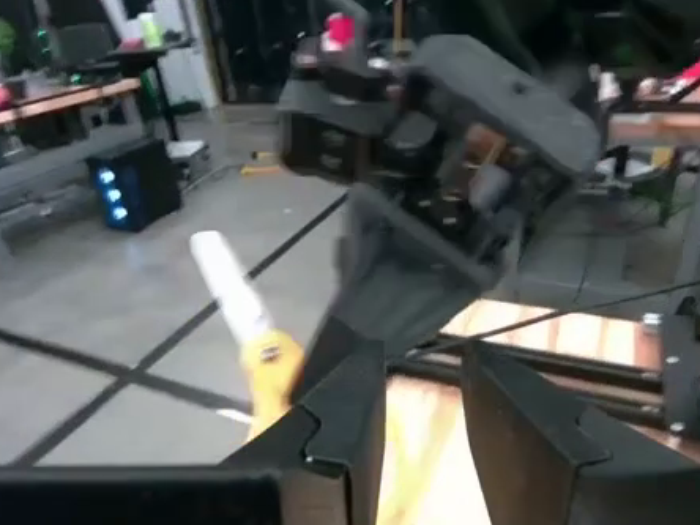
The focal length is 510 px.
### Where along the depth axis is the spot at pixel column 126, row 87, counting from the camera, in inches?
138.5

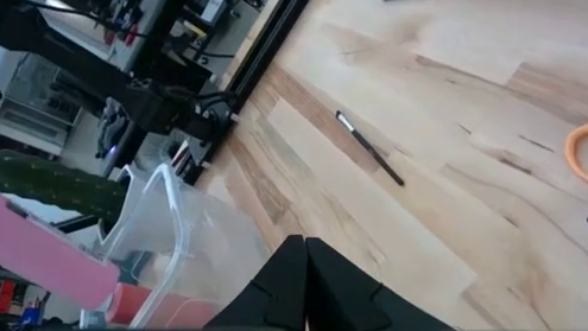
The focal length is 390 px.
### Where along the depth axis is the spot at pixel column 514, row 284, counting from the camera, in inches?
10.7

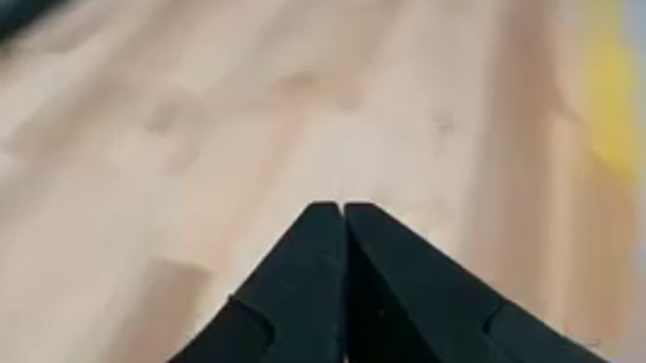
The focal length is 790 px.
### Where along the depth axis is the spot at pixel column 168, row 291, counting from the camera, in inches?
12.8

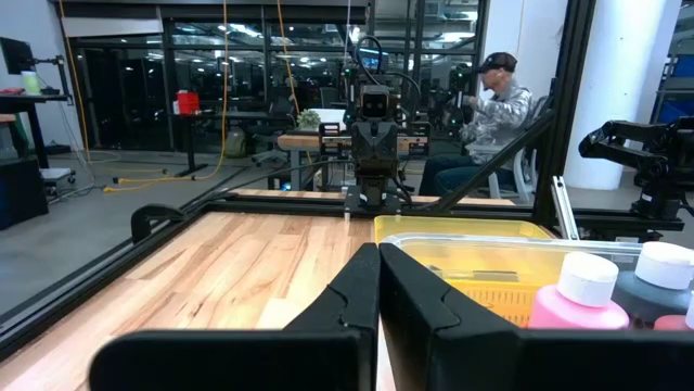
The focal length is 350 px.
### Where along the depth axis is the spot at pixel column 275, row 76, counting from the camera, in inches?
198.1

